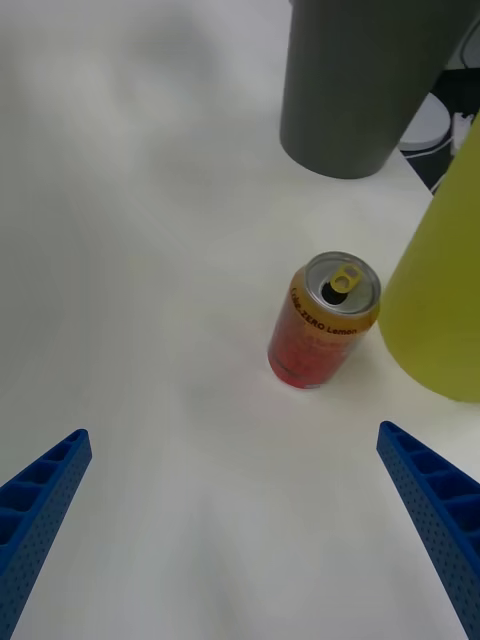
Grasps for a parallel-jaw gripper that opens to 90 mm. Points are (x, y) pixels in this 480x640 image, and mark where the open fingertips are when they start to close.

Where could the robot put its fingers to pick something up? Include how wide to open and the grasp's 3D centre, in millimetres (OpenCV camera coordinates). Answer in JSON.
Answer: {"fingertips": [[275, 282], [381, 337]], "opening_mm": 87, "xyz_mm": [67, -10, 290]}

